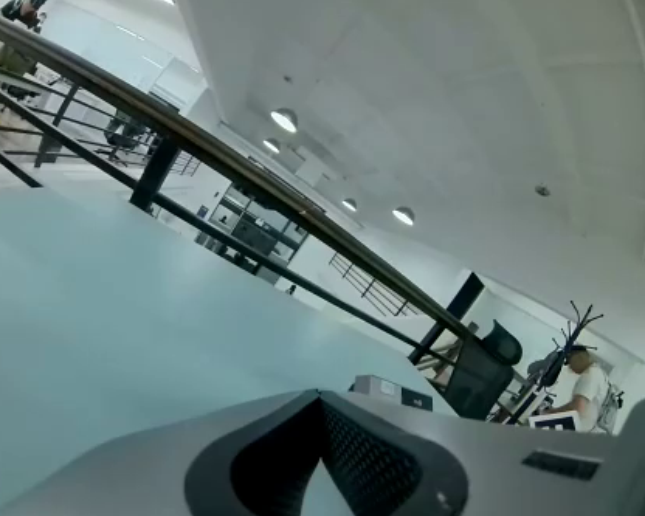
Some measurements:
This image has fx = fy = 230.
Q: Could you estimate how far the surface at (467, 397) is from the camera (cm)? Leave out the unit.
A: 107.8
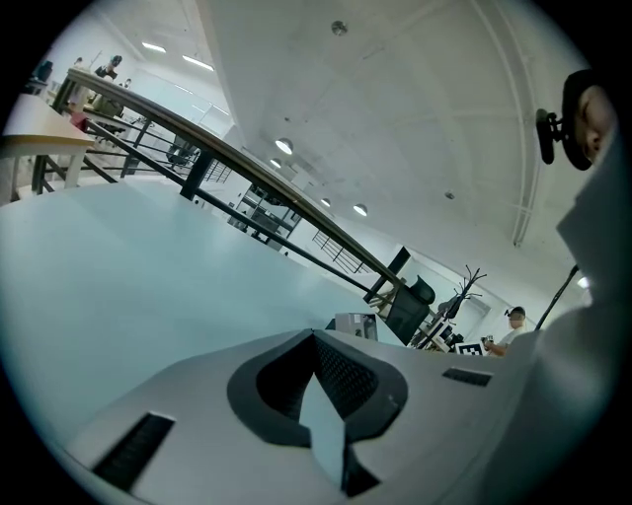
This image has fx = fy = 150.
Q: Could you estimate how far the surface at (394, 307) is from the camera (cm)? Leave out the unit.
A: 113.2
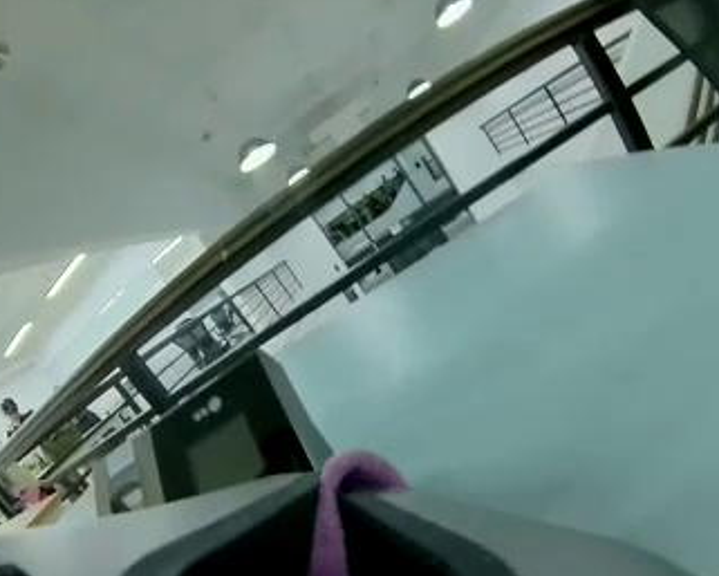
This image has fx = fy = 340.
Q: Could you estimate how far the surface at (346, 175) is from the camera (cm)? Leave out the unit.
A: 68.2
